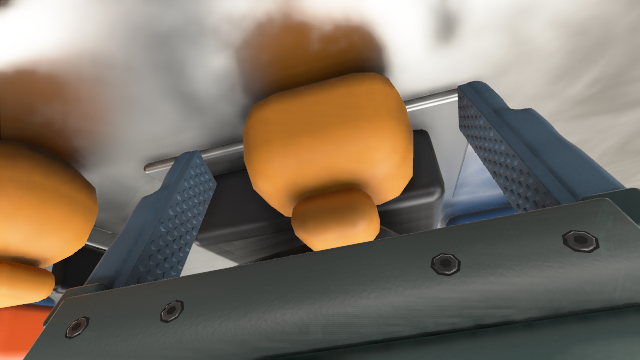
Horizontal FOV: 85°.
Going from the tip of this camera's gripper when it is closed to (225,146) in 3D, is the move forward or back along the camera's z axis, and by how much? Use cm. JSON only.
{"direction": "forward", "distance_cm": 3.1}

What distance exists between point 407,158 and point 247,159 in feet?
0.203

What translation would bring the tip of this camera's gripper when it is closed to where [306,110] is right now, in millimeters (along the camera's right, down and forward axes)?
(-8, -8, -20)

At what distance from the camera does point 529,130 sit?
3.97 inches

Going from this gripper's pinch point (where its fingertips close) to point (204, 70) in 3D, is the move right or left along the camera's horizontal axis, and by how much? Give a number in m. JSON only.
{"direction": "left", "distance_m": 0.048}

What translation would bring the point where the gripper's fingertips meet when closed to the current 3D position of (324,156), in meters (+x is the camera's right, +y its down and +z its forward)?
(-0.001, 0.009, -0.026)

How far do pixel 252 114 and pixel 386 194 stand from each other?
64 millimetres

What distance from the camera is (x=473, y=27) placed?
13.5cm

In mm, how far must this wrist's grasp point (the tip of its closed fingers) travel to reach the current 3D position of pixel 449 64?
63

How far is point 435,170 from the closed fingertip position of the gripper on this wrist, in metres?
0.060

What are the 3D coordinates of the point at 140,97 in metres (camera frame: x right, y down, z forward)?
(-0.075, -0.035, 0.147)

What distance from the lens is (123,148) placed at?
17.8 cm

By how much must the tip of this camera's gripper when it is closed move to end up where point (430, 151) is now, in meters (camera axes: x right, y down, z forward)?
(0.054, 0.003, 0.027)

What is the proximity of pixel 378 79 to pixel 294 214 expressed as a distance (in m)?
0.061

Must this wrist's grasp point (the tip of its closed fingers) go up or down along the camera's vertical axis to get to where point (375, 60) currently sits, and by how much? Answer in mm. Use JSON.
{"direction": "up", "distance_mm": 32}

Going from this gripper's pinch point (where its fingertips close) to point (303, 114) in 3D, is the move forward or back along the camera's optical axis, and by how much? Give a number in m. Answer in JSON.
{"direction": "back", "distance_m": 0.020}

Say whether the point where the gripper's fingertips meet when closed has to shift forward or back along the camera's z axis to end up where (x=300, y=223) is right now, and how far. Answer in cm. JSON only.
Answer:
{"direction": "back", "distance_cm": 2.5}

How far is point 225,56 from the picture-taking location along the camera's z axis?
133mm

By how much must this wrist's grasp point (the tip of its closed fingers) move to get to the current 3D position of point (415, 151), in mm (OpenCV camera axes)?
(46, 3, 27)

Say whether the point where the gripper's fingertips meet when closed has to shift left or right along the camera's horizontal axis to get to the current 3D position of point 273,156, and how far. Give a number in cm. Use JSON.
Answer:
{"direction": "left", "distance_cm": 2.0}
